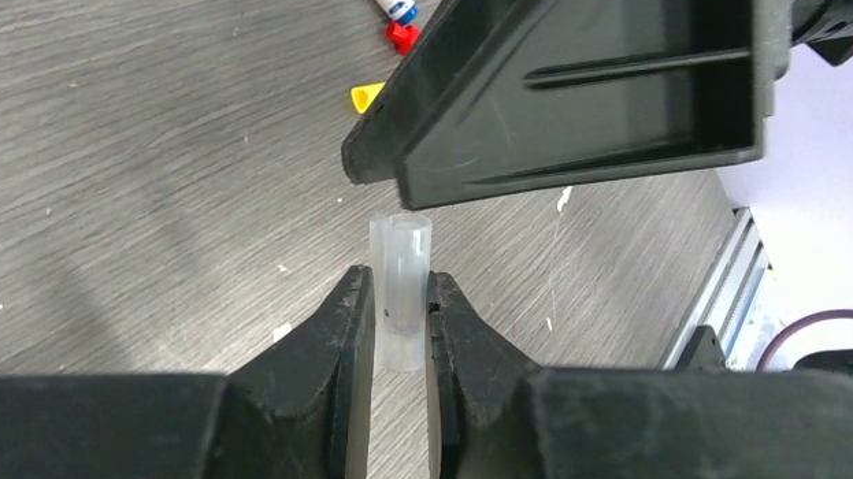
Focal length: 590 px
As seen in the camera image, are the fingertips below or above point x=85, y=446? In the camera image, the fingertips are above point x=85, y=446.
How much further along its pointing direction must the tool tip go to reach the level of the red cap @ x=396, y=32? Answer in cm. I'd say 18.8 centimetres.
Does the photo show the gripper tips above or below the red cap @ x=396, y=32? In the photo, the gripper tips are below the red cap @ x=396, y=32.
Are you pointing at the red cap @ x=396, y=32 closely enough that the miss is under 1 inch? No
